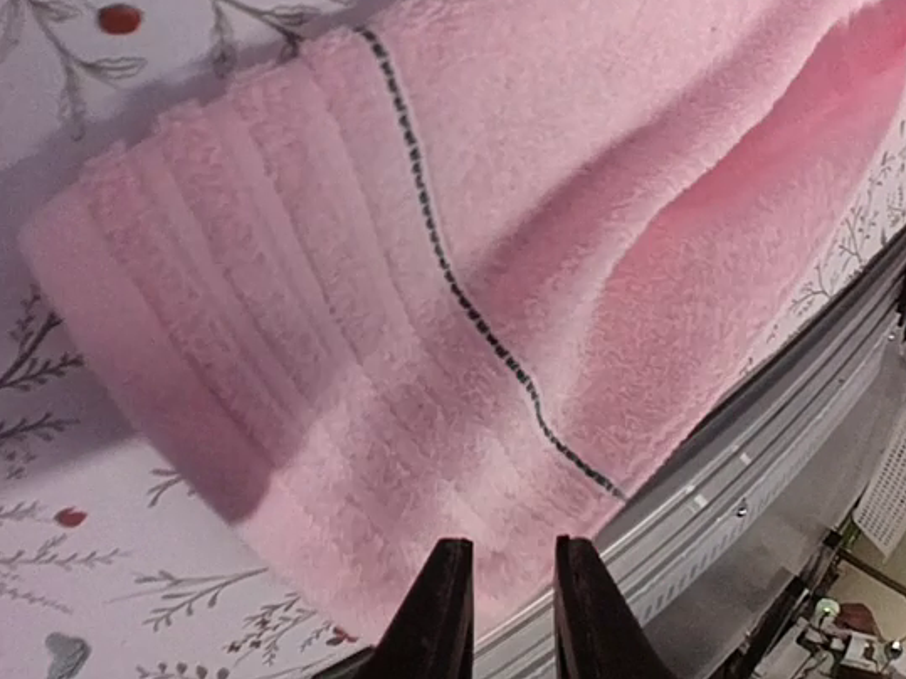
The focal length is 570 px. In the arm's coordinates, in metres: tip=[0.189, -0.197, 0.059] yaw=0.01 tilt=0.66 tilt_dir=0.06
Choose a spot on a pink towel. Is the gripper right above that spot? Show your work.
Pink towel: at (422, 289)
Spot straight below the gripper: (389, 427)
Offset right in the image ≈ 0.013 m
Offset up in the image ≈ 0.031 m
Image right, in the arm's axes = (cos(yaw), sin(yaw)) = (cos(0.01), sin(0.01)) = (1.000, 0.010)
Image up, in the arm's axes = (-sin(yaw), cos(yaw)) = (-0.010, 1.000)
Move = offset right · image right + offset up · image up = 0.013 · (1.000, 0.010) + 0.031 · (-0.010, 1.000) = (0.013, 0.031) m
Goal = tip + move = (0.189, -0.197) + (0.013, 0.031) = (0.202, -0.166) m
Length of the move = √(0.013² + 0.031²) = 0.034 m
Lined up (within 0.02 m)? 0.034 ≥ 0.02, so no
